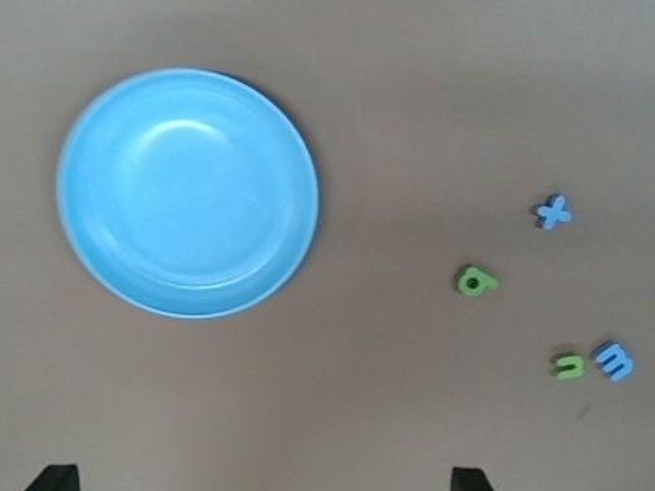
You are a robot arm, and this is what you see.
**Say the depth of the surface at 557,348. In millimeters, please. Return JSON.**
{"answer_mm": 585}

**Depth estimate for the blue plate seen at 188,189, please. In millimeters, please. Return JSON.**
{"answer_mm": 504}

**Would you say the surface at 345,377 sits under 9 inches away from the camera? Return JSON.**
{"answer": false}

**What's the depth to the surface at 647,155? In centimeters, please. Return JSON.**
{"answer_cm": 53.3}

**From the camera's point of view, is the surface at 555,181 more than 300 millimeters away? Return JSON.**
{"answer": true}

